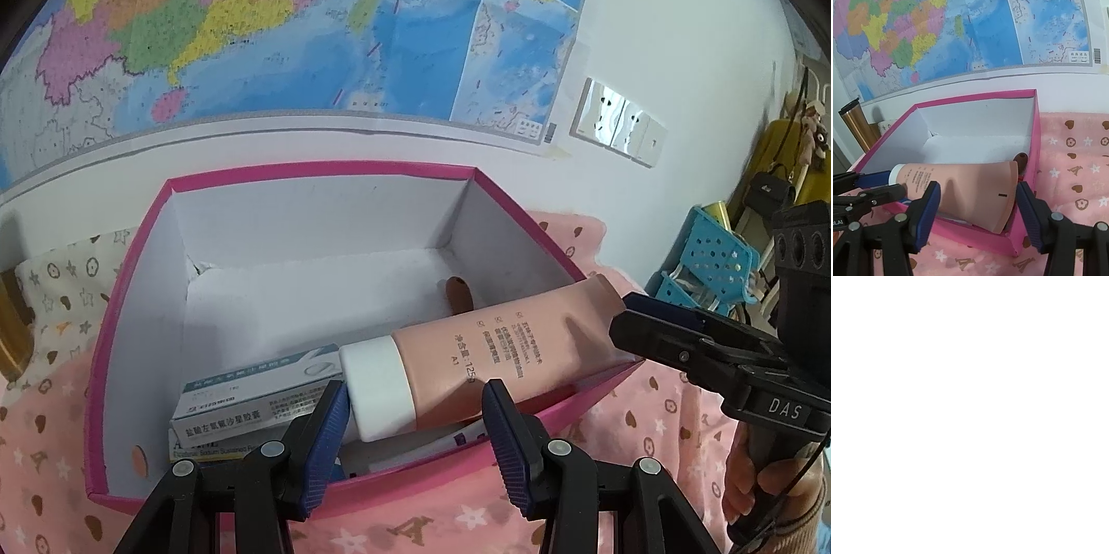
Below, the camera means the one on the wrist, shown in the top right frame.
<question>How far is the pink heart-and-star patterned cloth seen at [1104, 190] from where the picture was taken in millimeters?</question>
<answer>About 183 mm.</answer>
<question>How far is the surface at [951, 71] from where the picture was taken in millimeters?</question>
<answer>About 347 mm.</answer>
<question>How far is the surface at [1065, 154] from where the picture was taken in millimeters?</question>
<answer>About 271 mm.</answer>
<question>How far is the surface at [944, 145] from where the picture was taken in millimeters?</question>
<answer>About 397 mm.</answer>
